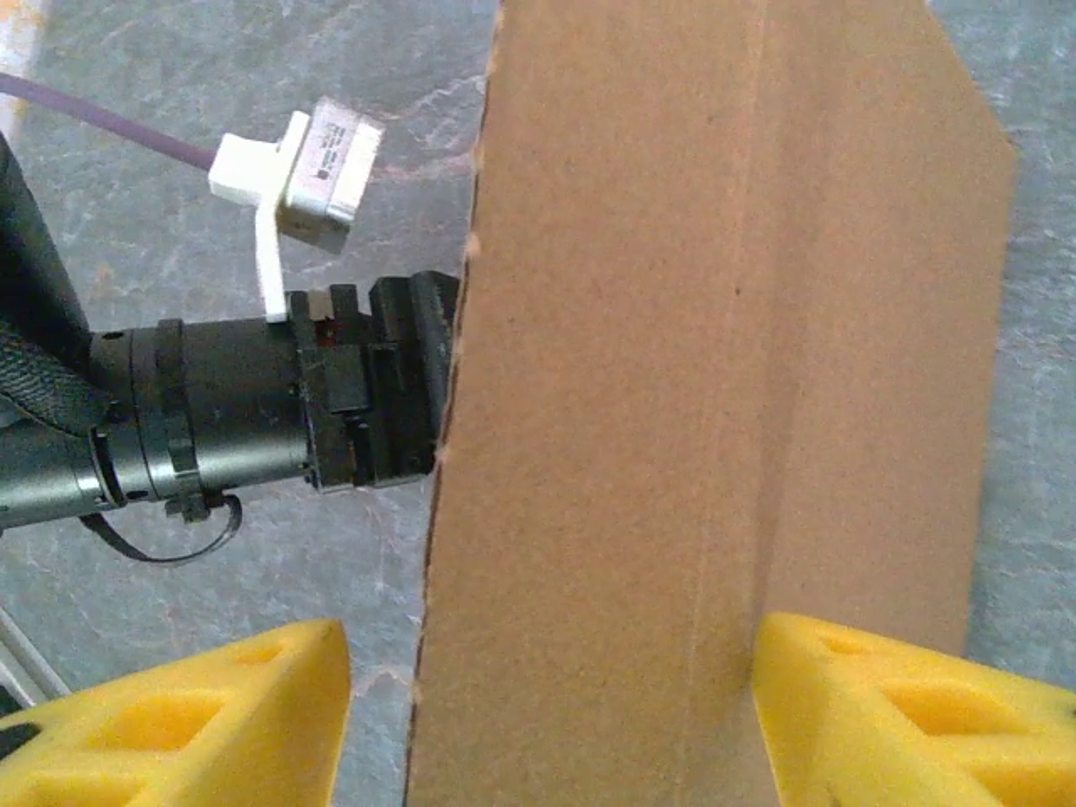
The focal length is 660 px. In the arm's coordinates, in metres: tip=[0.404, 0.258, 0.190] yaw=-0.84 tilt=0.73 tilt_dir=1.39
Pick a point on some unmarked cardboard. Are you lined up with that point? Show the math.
Unmarked cardboard: pixel (727, 353)
Spot straight below the gripper: (547, 645)
Offset right in the picture ≈ 0.025 m
Offset up in the picture ≈ 0.041 m
Picture right, in the arm's axes = (cos(yaw), sin(yaw)) = (cos(-0.84), sin(-0.84)) = (0.667, -0.745)
Picture up, in the arm's axes = (-sin(yaw), cos(yaw)) = (0.745, 0.667)
Move = offset right × picture right + offset up × picture up = 0.025 × (0.667, -0.745) + 0.041 × (0.745, 0.667) = (0.047, 0.009) m
Target = tip + move = (0.404, 0.258) + (0.047, 0.009) = (0.451, 0.267) m
Length of the move = √(0.047² + 0.009²) = 0.048 m
Lined up (within 0.02 m)? 0.048 ≥ 0.02, so no
